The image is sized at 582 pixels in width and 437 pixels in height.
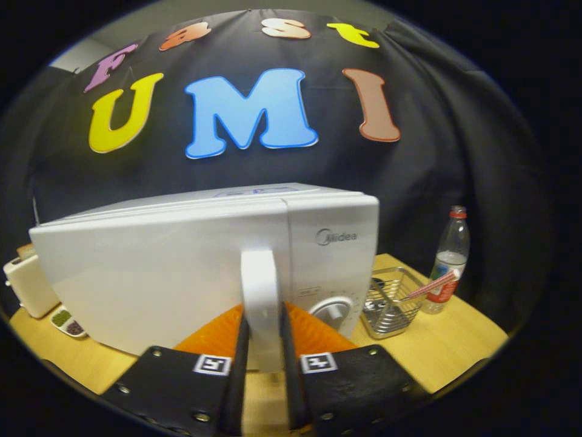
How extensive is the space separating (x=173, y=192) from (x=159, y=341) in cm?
41.2

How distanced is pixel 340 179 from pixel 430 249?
15.46 inches

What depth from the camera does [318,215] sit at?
123 mm

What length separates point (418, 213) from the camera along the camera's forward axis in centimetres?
49.8

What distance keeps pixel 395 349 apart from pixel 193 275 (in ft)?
0.979

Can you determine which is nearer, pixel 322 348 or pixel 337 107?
pixel 322 348

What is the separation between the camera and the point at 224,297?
4.76 inches

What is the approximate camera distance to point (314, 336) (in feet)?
0.290

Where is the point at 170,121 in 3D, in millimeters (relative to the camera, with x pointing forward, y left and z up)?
(393, 306, 304)

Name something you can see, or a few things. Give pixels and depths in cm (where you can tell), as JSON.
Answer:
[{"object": "cream toaster", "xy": [30, 285]}, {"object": "white microwave", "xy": [210, 261], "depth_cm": 11.4}, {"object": "wooden worktop", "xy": [441, 346]}, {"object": "wire basket", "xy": [390, 301]}, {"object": "door", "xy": [156, 273], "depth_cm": 10.7}, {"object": "clear plastic bottle", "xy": [447, 261]}]

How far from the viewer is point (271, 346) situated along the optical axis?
110 mm

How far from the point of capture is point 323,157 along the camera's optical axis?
1.490 ft

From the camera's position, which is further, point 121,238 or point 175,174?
point 175,174

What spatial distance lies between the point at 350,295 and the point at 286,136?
41.6 cm

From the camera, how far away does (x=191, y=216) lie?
0.107 m

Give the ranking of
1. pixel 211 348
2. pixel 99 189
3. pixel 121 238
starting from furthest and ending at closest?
pixel 99 189 > pixel 121 238 > pixel 211 348

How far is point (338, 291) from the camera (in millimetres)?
143

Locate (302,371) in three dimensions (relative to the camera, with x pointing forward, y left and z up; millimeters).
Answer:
(55, -8, -68)
